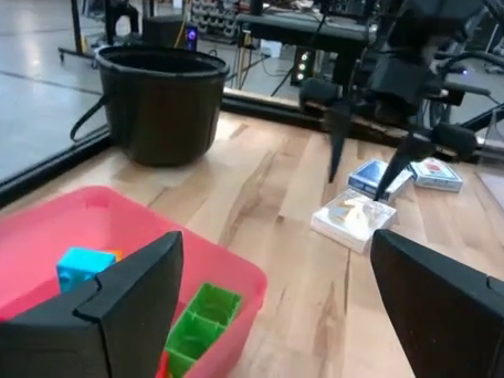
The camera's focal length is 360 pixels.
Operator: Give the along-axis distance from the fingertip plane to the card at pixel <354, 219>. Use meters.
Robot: Roughly 0.268 meters.
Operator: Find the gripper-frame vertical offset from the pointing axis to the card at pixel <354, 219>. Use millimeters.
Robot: Move 121 millimeters down.
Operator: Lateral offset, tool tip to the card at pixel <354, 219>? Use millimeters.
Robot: I'd say 107 millimeters right.
